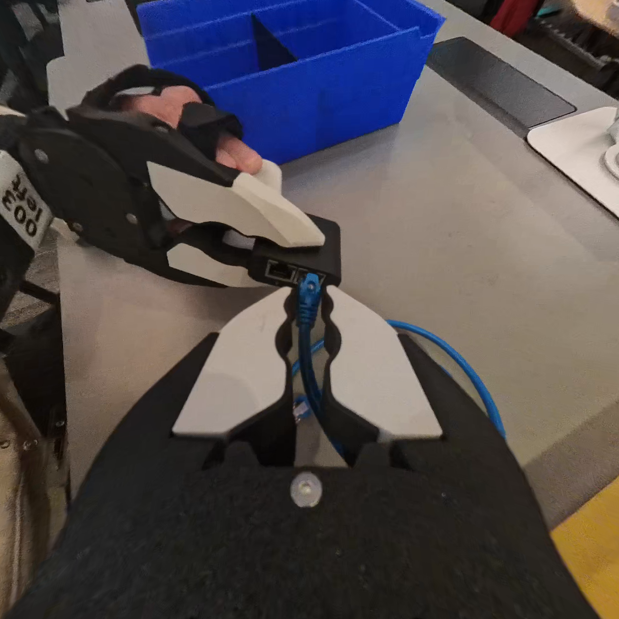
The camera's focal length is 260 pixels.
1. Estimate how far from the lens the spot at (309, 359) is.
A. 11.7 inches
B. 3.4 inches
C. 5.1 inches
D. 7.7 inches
C.
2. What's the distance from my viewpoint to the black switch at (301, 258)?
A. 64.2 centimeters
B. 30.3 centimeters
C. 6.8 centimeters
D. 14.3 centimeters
D.
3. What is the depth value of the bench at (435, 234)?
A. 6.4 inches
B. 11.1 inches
B.
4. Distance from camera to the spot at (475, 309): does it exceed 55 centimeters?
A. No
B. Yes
A.
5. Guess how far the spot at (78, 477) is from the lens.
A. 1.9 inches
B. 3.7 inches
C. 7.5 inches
C.
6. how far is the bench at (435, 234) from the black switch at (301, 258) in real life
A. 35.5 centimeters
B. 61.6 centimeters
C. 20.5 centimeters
C.
